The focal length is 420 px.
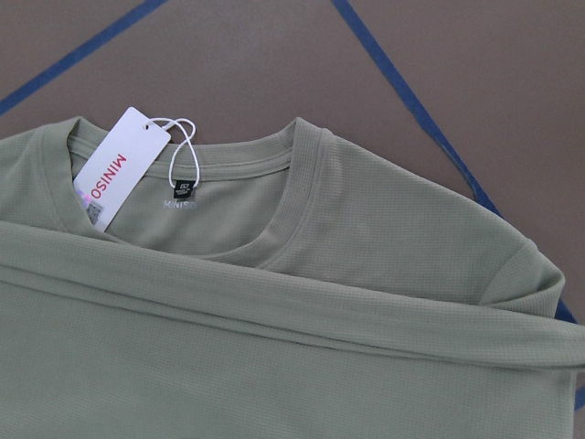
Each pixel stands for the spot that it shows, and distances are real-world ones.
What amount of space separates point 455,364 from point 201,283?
7.06 inches

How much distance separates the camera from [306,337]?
0.288 metres

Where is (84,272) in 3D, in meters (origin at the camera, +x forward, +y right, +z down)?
(0.299, -0.148, 0.038)

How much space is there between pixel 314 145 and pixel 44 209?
0.661 ft

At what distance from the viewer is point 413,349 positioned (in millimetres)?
283

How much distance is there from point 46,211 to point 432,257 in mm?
277

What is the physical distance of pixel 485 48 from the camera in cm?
29.9

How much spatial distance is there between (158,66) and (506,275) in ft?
0.939

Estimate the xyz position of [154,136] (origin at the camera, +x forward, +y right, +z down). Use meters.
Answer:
(0.304, -0.100, -0.059)

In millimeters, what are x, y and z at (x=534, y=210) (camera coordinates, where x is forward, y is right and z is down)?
(287, 164, -5)

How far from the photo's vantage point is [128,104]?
0.309m

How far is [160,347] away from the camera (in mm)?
293

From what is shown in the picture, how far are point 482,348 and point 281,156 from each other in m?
0.187

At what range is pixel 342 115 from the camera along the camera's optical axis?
301 millimetres

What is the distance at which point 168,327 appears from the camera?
293 millimetres

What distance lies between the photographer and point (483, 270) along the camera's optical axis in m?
0.285

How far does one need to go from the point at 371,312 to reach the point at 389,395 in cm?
5.7

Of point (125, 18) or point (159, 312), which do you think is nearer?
point (159, 312)

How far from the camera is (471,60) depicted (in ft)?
0.980
